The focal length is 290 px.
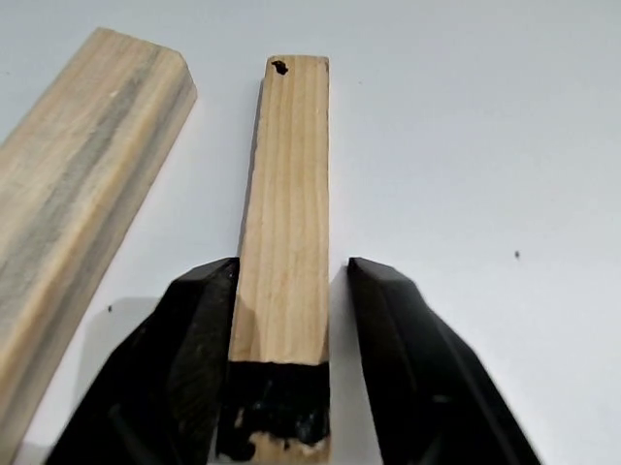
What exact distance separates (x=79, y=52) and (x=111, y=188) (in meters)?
0.067

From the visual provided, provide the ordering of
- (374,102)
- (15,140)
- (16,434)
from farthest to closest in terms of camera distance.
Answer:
1. (374,102)
2. (15,140)
3. (16,434)

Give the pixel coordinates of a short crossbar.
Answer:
[286,223]

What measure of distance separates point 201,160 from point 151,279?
0.052 m

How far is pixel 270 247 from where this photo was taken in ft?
0.301

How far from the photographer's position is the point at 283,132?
11.0 centimetres

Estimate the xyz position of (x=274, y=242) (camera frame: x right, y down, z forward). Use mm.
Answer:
(-9, -2, 92)

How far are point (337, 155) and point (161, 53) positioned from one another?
0.264 ft

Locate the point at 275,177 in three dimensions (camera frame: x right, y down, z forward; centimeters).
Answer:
(-1.0, -2.5, 10.2)

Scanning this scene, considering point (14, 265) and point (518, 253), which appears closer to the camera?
point (14, 265)

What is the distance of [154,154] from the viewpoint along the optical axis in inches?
4.47

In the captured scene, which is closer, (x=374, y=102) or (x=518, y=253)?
(x=518, y=253)

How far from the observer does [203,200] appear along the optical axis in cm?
11.6

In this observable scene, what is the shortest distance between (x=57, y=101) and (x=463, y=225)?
0.155 meters

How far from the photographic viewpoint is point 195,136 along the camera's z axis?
127mm

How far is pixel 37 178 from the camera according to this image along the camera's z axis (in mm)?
93

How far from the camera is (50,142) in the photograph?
9.9 cm

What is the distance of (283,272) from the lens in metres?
0.088
